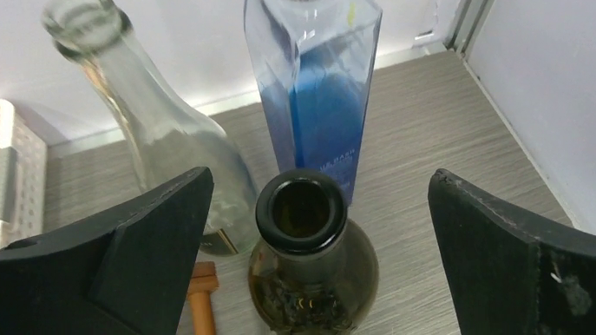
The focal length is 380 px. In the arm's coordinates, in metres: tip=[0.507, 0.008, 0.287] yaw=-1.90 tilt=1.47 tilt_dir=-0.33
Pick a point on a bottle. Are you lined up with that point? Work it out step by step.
Bottle: at (176, 139)
Going straight down, the gripper lands at: (325, 301)
Offset right in the image: about -0.090 m
Offset up in the image: about 0.058 m
Image right, in the arm's axes = (cos(yaw), sin(yaw)) = (cos(-1.90), sin(-1.90)) = (-0.323, -0.946)
Image up, in the arm's axes = (-sin(yaw), cos(yaw)) = (0.946, -0.323)
Move = offset right * image right + offset up * image up = -0.090 * (-0.323, -0.946) + 0.058 * (0.946, -0.323) = (0.084, 0.066) m
New position = tip + move = (0.507, 0.008) + (0.084, 0.066) = (0.591, 0.074) m
Distance to move = sqrt(0.084^2 + 0.066^2) = 0.107 m
Lined up (within 0.02 m)? 0.107 >= 0.02, so no
